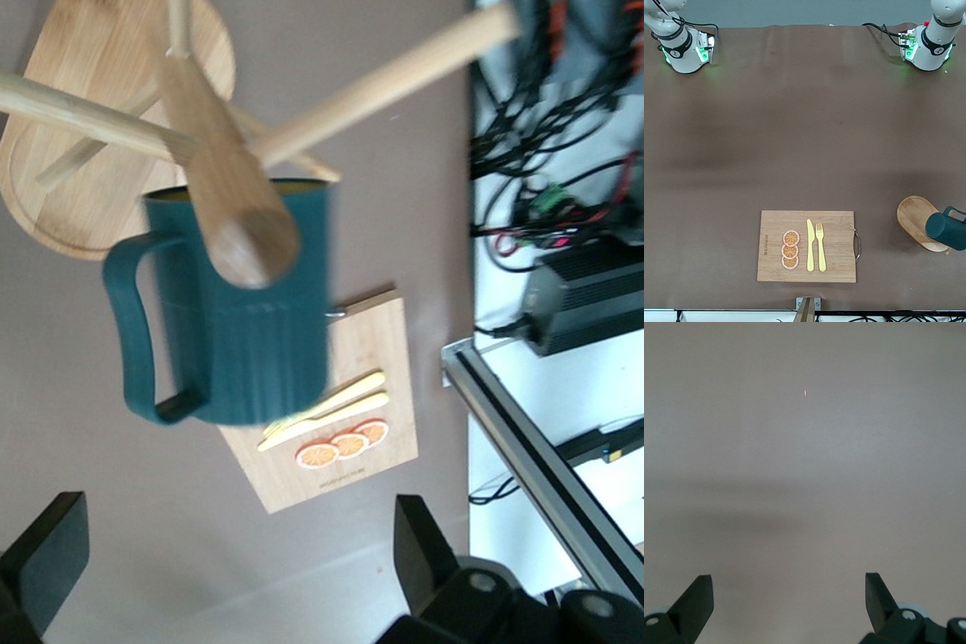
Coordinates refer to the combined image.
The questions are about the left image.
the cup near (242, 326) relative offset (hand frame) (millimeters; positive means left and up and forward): [0, 61, 14]
